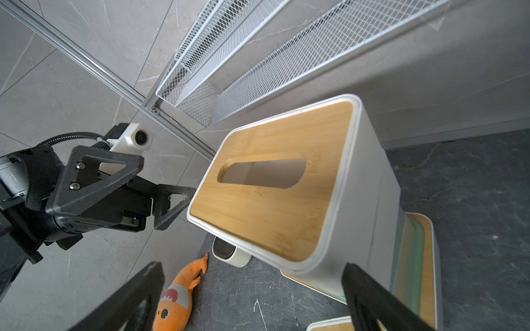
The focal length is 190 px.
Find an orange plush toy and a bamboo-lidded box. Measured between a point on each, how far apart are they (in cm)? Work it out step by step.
Orange plush toy: pixel (174, 311), depth ≈ 52.6 cm
Bamboo-lidded box: pixel (297, 195), depth ≈ 12.3 cm
Gap across the image ≈ 44.6 cm
Depth gap = 52.6 - 12.3 = 40.3 cm
Straight-line distance = √(gap across the image² + depth gap²) = √(44.6² + 40.3²) = 60.1 cm
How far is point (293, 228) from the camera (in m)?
0.111
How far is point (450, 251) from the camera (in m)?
0.278
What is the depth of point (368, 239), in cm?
13.0
